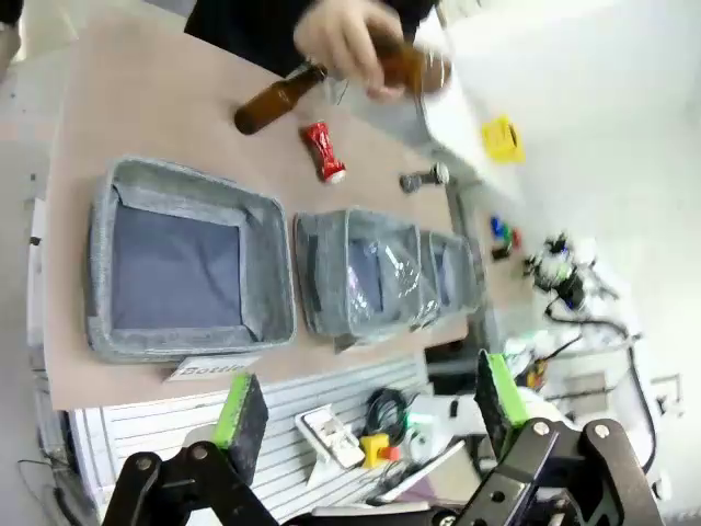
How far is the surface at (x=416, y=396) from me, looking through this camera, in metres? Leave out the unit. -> 1.16
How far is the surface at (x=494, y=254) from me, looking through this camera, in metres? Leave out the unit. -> 2.23
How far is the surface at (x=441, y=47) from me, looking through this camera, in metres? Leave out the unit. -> 1.87
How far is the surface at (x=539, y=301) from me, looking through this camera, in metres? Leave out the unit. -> 3.02
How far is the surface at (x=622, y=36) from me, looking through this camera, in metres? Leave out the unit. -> 1.66
